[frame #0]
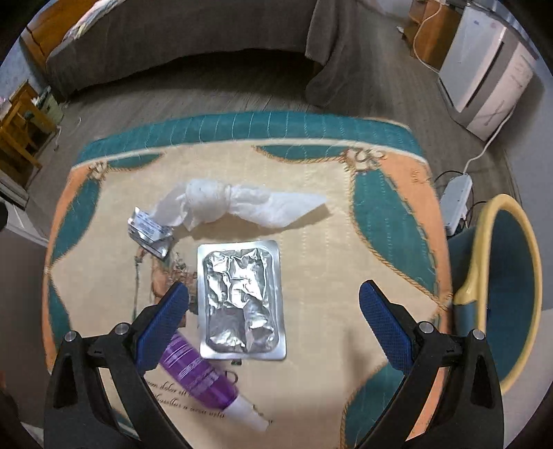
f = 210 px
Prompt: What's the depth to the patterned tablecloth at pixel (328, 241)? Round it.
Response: roughly 7 inches

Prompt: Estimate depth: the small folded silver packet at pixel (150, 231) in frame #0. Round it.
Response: roughly 7 inches

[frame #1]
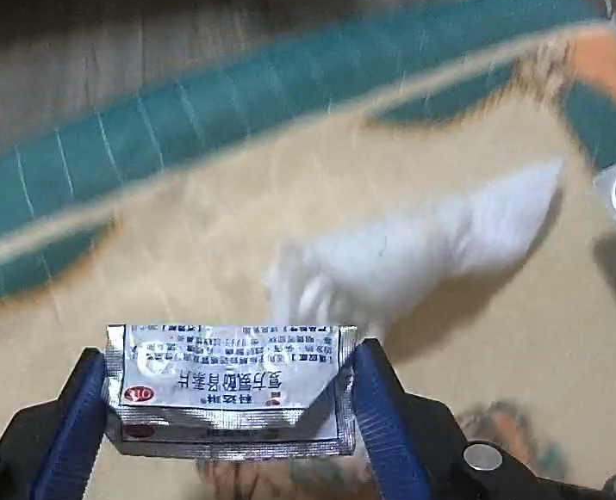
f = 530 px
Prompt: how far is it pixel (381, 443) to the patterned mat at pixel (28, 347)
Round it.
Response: roughly 5 inches

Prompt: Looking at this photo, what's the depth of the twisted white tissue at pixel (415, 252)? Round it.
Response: roughly 6 inches

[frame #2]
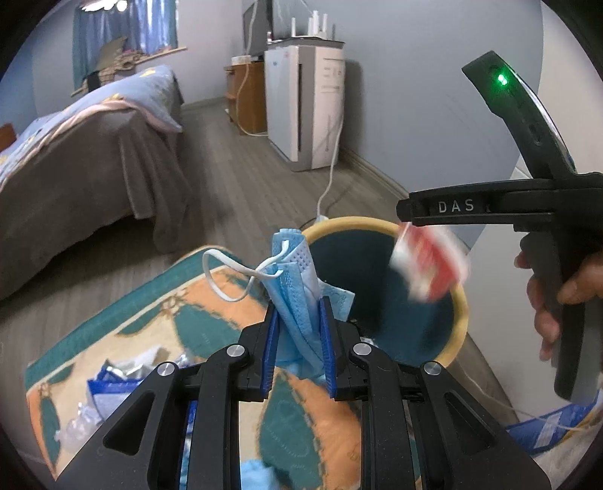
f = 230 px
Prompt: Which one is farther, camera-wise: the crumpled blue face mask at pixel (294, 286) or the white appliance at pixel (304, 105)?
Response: the white appliance

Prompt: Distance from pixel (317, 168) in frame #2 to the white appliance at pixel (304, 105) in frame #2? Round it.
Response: roughly 12 inches

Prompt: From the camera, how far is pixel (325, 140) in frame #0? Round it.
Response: roughly 8 inches

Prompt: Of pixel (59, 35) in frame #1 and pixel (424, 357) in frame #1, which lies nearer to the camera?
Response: pixel (424, 357) in frame #1

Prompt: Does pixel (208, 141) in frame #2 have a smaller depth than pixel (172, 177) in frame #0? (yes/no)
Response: no

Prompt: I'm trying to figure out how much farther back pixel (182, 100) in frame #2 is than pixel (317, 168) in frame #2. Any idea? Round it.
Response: roughly 24 inches

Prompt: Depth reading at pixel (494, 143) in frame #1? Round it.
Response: roughly 9 inches

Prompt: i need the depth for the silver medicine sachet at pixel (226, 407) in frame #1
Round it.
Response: roughly 4 inches

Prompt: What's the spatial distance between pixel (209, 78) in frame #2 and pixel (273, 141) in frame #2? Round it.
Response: roughly 84 inches

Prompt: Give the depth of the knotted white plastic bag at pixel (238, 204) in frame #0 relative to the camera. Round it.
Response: roughly 6 inches

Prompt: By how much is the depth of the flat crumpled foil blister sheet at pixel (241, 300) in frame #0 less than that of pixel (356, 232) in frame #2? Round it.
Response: 8 inches

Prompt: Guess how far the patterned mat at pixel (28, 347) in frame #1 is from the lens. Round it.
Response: roughly 7 inches

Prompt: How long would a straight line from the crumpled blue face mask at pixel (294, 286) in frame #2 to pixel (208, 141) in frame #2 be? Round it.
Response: roughly 60 inches

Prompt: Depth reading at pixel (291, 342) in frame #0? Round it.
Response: roughly 6 inches

